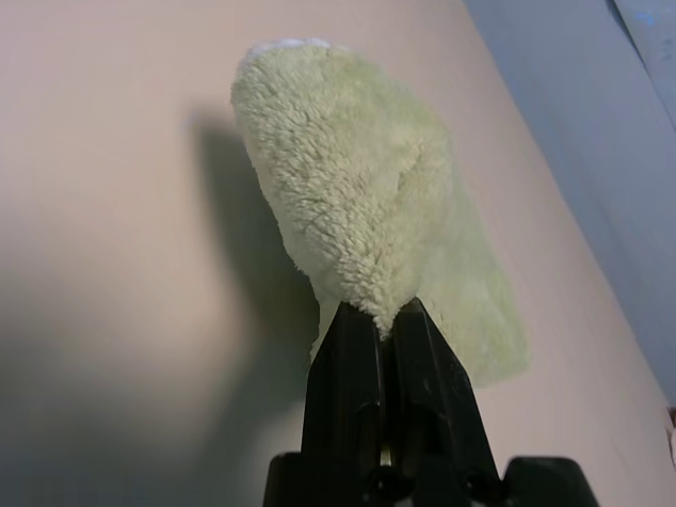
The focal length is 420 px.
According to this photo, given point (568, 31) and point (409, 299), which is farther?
point (568, 31)

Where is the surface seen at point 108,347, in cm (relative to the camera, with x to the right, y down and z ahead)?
(-6.3, 2.6, 11.5)

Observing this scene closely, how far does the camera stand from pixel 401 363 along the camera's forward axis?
8.4 centimetres

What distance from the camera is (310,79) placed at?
0.399 ft

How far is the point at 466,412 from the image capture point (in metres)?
0.076

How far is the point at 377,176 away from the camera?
0.119 meters

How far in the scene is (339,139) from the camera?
117 mm

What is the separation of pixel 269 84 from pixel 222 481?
4.54 inches

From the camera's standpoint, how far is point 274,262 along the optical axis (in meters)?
0.177

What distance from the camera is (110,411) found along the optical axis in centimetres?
11.0

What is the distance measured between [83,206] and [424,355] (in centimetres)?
10.8

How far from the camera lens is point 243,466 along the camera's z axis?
0.430 ft

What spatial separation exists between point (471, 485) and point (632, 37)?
1.094 m

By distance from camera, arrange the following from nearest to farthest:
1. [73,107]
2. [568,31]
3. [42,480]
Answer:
[42,480] < [73,107] < [568,31]

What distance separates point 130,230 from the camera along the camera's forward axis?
13.4cm

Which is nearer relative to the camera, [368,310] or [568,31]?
[368,310]

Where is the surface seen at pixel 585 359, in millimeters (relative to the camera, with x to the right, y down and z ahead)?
(306, 131, 519)

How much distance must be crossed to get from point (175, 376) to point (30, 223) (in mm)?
58

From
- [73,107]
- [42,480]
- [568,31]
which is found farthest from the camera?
[568,31]

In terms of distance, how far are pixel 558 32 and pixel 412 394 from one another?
3.584 feet

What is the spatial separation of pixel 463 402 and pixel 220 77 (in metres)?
0.182

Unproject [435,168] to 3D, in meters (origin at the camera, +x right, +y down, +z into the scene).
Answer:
(0.031, -0.028, 0.137)

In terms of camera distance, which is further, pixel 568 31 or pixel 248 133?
pixel 568 31
